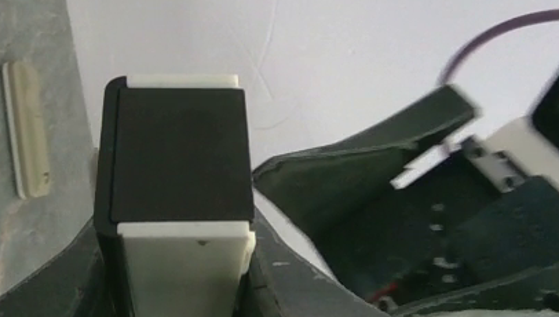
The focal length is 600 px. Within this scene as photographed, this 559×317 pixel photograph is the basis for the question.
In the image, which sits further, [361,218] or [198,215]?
[361,218]

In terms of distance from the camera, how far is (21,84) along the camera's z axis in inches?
21.06

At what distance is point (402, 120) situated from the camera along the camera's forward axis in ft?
0.931

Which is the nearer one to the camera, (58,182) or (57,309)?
(57,309)

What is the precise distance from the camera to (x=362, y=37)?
2.682ft

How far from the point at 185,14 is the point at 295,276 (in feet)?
2.447

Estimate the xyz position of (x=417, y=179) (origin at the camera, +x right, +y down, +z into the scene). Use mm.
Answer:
(65, 10, 301)

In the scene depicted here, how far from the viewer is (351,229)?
0.292 meters

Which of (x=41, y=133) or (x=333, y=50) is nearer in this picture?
(x=41, y=133)

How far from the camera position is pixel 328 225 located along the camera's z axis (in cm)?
29.0

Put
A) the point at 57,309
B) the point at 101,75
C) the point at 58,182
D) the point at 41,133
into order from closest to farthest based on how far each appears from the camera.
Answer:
the point at 57,309
the point at 41,133
the point at 58,182
the point at 101,75

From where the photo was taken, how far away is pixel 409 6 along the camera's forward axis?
0.810 meters

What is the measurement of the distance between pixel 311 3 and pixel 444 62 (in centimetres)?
19.3

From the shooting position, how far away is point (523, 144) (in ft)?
0.984

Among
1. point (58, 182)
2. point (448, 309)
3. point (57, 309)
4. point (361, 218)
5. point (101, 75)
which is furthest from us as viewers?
point (101, 75)

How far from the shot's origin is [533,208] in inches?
10.71

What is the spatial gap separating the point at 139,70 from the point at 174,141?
0.752 m

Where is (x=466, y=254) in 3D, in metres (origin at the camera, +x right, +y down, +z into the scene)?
(0.078, 0.040, 0.271)

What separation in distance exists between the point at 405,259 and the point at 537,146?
3.28 inches

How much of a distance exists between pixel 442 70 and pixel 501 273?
23.84 inches

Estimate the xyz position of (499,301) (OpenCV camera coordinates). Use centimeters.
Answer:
(7.5, 4.9, 22.2)

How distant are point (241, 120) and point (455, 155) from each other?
8.96 inches

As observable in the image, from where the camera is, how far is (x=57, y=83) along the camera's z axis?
2.225 feet
